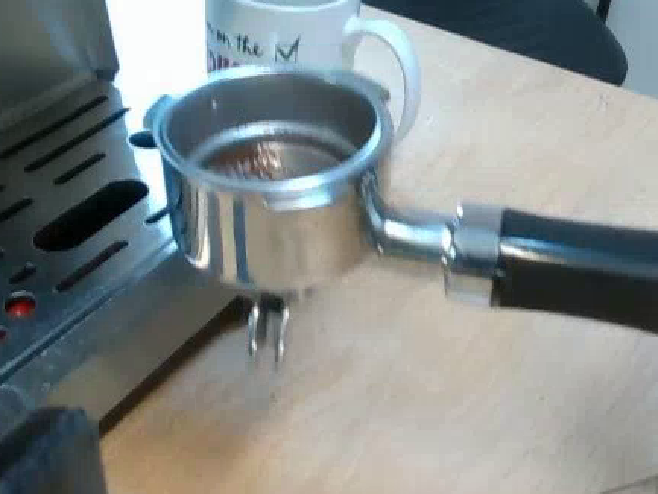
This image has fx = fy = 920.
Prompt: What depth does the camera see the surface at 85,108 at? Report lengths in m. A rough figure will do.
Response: Approximately 0.43 m

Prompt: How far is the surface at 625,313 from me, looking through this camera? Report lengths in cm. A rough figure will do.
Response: Approximately 24 cm

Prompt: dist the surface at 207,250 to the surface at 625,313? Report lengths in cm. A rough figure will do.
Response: Approximately 11 cm

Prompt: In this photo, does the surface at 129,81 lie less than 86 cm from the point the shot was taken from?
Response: Yep

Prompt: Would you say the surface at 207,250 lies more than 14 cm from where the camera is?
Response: Yep

